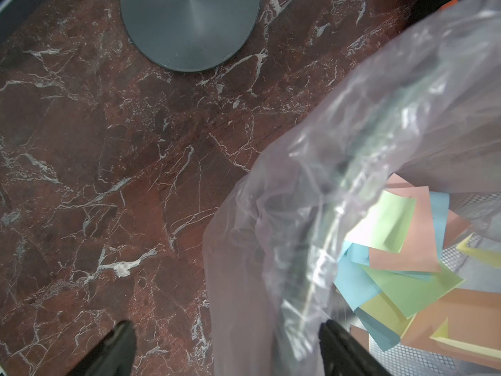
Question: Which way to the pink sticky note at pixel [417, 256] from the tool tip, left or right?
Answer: Right

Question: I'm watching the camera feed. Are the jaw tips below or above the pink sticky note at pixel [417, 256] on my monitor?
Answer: Below

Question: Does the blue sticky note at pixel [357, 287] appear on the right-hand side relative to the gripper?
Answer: Yes

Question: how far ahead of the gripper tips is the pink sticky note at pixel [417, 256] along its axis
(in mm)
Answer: Roughly 99 millimeters

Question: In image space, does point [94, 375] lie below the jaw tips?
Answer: Yes

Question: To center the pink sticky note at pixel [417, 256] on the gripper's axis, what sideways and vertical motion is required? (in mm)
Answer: 169 millimeters right / 49 millimeters down

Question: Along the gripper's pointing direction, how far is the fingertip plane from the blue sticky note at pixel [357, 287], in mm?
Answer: Roughly 110 millimeters

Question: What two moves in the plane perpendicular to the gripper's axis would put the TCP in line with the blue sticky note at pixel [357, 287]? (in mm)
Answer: 133 millimeters right / 95 millimeters down

